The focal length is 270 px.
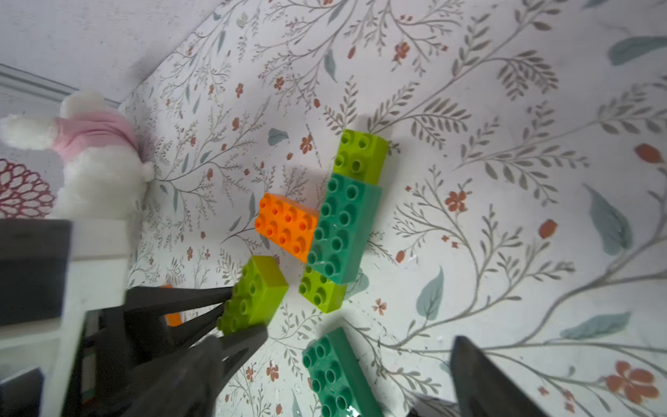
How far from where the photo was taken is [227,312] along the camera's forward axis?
21.0cm

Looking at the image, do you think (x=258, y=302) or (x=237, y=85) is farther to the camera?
(x=237, y=85)

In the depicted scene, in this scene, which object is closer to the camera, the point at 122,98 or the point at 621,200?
the point at 621,200

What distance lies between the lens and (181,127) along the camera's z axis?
426 mm

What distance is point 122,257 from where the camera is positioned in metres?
0.118

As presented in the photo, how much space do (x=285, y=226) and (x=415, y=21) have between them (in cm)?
17.8

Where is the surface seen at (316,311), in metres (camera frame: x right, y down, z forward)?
(-0.014, 0.082, 0.237)

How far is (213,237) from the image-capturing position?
1.129ft

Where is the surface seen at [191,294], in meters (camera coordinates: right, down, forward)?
(-0.104, 0.059, 0.202)

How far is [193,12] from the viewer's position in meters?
0.432

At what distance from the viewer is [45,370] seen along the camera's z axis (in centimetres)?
13.2

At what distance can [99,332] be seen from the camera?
156mm

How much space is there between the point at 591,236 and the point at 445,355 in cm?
10.1

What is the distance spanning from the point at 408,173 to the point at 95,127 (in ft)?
1.669

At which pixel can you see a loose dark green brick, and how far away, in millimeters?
(342,389), 195 millimeters

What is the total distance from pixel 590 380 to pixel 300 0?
35.9 centimetres

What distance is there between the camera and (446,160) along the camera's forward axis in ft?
0.586

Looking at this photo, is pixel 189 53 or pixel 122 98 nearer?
pixel 189 53
